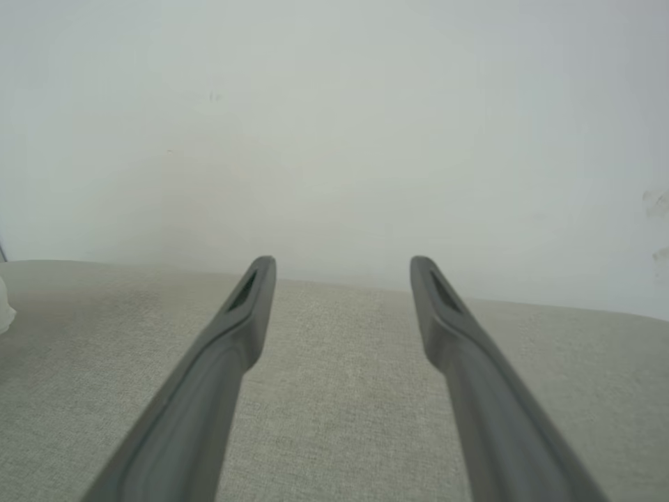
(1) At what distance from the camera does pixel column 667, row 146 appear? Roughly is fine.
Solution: ~47 cm
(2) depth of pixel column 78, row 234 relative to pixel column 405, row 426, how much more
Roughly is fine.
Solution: ~50 cm
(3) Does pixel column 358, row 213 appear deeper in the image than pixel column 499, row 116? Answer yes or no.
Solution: yes
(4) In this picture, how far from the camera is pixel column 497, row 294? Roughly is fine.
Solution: ~61 cm
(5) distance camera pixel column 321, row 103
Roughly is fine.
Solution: ~55 cm
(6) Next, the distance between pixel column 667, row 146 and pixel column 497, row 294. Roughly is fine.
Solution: ~33 cm
